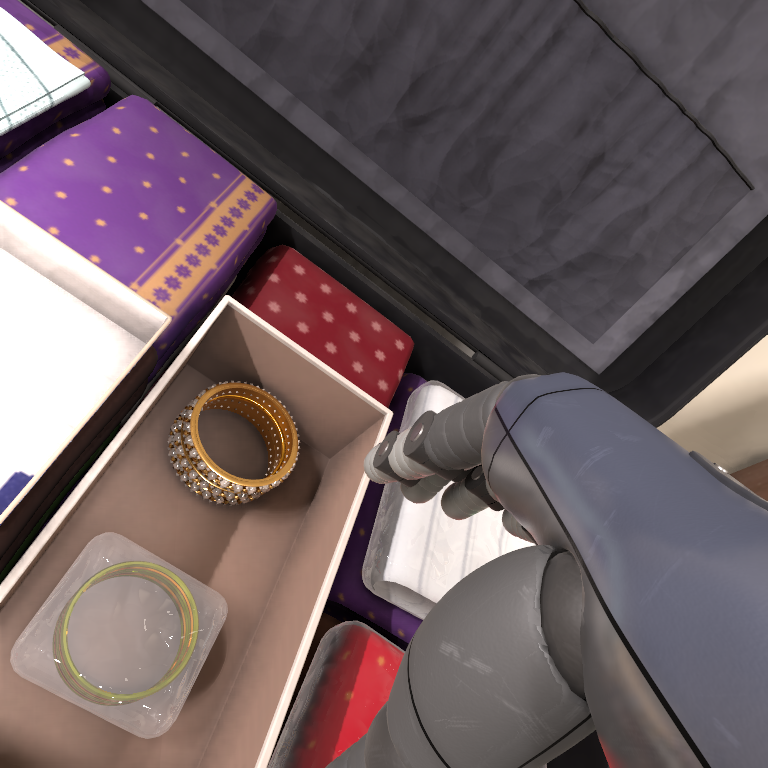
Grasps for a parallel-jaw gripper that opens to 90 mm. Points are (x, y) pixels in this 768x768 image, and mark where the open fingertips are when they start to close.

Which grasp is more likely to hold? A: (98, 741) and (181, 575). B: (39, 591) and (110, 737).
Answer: A

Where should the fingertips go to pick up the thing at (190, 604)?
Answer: [[52, 721], [178, 563]]

